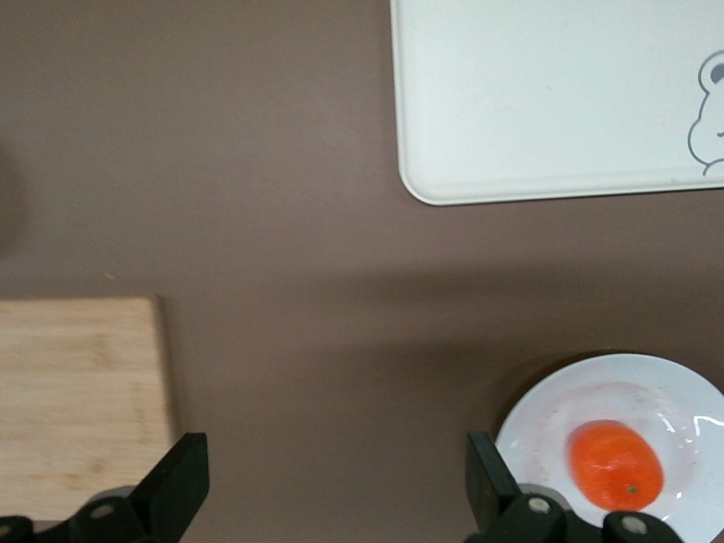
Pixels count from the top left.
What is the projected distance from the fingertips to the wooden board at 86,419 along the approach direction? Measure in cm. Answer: 26.9
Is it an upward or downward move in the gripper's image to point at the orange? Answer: down
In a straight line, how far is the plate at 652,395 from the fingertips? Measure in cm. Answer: 36.4
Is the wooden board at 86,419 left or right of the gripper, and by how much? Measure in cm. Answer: left: 27.4
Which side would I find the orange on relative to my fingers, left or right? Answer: right
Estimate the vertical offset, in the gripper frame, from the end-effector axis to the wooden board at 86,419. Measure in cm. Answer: down: 10.7
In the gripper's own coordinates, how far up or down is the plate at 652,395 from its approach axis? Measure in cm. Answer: down: 6.8
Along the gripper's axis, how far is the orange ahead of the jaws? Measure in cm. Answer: 20.2
